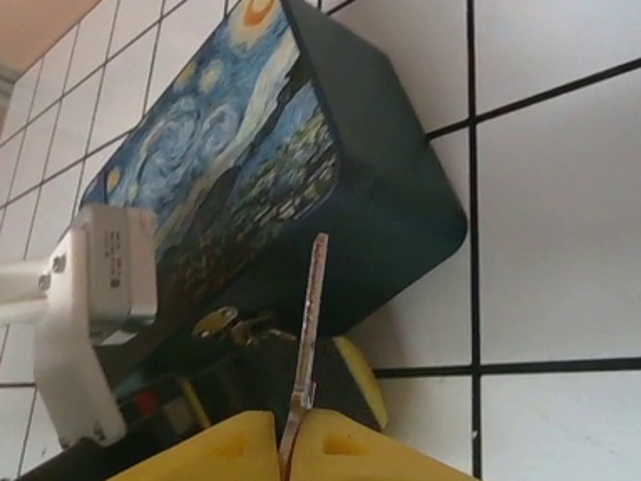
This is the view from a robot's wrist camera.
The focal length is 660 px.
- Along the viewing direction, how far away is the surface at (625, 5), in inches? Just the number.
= 9.4
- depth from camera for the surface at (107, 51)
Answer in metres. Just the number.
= 0.616
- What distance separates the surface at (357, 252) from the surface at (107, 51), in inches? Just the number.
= 18.6
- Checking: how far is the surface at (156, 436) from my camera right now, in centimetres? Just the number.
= 19.4
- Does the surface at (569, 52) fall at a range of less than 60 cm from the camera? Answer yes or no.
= Yes.
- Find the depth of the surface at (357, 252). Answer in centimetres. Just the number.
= 24.0
